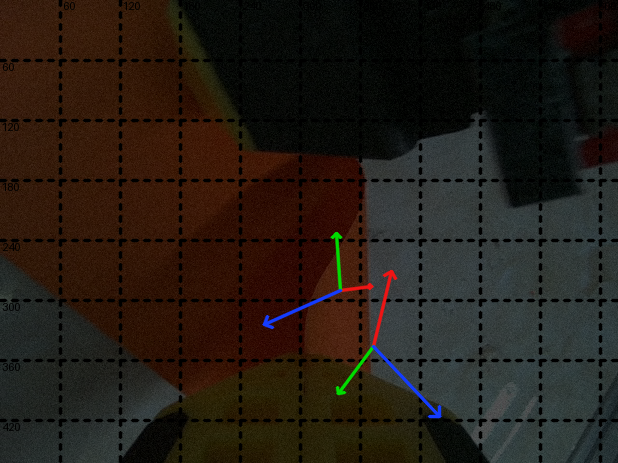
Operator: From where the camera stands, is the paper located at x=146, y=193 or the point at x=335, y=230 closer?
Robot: the paper located at x=146, y=193
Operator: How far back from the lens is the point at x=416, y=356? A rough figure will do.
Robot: 16 centimeters
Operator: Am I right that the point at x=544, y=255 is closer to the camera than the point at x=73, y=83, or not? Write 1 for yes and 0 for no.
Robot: 0
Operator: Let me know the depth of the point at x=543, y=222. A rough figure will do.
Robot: 20 centimeters
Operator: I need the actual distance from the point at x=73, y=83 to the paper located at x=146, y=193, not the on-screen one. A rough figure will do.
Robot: 3 centimeters
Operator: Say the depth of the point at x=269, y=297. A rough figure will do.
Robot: 13 centimeters
